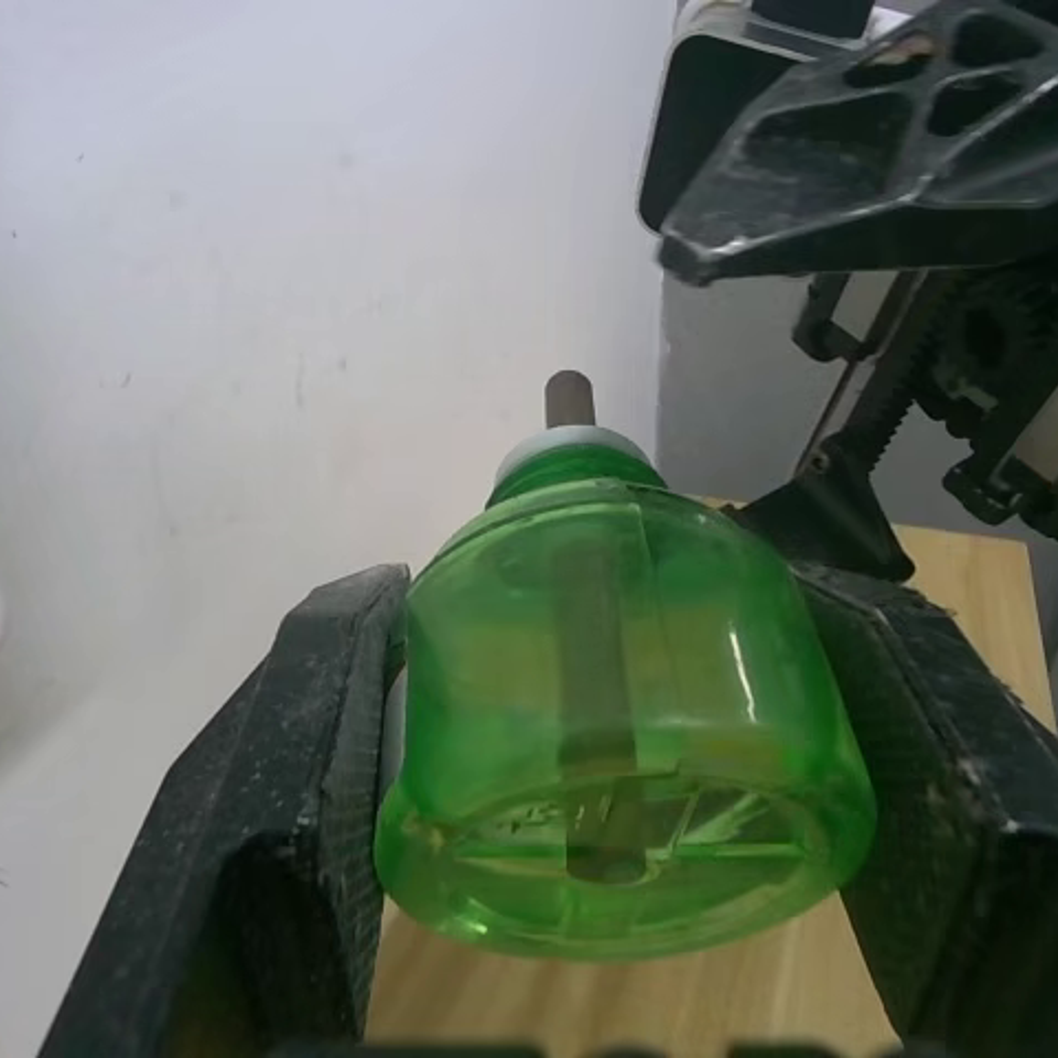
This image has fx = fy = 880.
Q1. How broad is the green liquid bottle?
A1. 3.7 cm

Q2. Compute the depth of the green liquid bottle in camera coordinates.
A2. 6.5 cm

